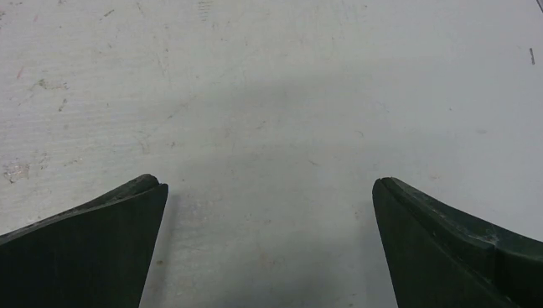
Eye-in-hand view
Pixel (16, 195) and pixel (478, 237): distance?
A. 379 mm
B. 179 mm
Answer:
B.
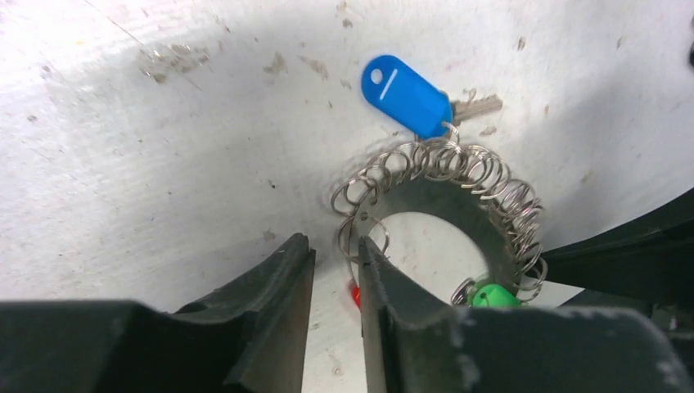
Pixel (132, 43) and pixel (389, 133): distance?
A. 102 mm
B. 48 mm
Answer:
A.
